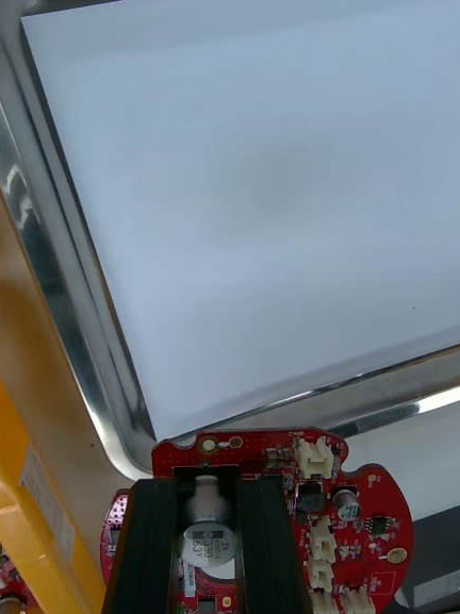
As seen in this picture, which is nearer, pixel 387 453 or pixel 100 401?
pixel 100 401

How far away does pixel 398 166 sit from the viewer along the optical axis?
8.56 inches

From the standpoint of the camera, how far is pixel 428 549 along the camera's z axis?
0.372m

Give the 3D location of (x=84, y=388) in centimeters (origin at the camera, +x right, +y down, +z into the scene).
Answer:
(-6.8, 3.8, 19.3)

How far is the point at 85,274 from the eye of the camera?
0.187 meters

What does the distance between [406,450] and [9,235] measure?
0.969 ft

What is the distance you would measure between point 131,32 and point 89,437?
0.677 feet

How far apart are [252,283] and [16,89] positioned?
5.40 inches

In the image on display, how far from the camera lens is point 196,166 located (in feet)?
0.631

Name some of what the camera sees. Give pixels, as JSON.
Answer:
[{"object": "board", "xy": [337, 508]}]

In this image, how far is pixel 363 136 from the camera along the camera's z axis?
207mm

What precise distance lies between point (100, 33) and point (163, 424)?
19.8 cm

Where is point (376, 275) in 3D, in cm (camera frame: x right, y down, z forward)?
(8.3, -1.8, 24.0)

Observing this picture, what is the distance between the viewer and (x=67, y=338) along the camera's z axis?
181 mm

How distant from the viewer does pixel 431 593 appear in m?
0.403

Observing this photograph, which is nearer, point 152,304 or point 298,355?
point 152,304

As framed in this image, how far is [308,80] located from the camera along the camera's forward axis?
19.0cm

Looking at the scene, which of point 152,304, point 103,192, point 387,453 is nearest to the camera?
point 103,192
